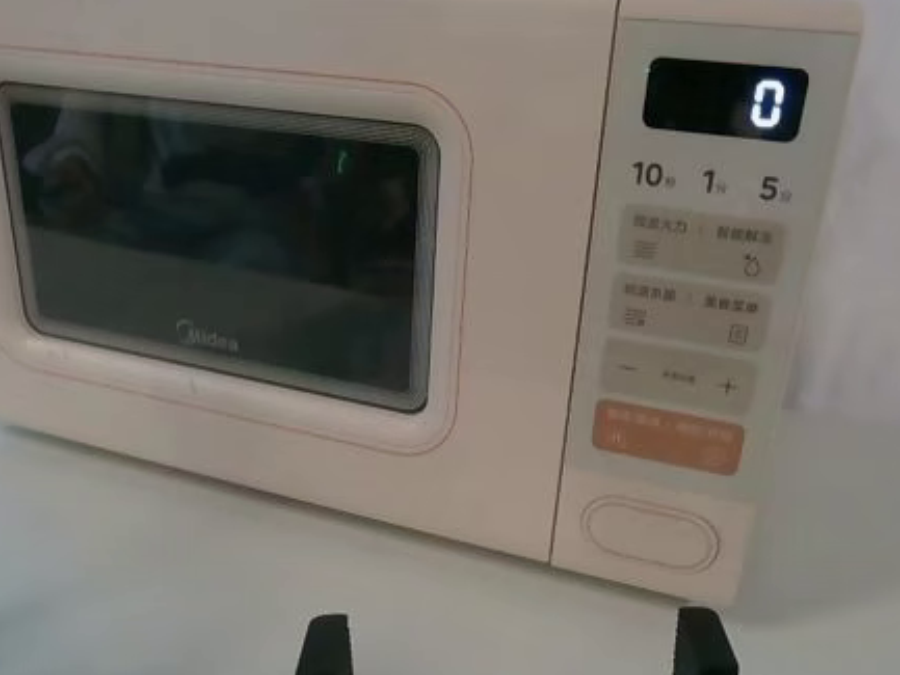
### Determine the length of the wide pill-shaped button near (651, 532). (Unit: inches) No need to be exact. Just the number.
2

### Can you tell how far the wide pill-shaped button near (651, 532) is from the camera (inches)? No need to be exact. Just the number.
14

